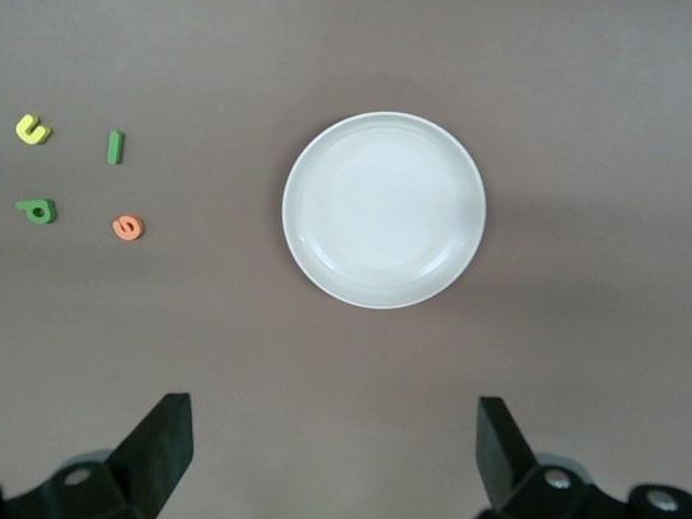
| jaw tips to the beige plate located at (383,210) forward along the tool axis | 34 cm |
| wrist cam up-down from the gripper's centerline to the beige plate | Up by 4 cm |
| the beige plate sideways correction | Right by 3 cm |
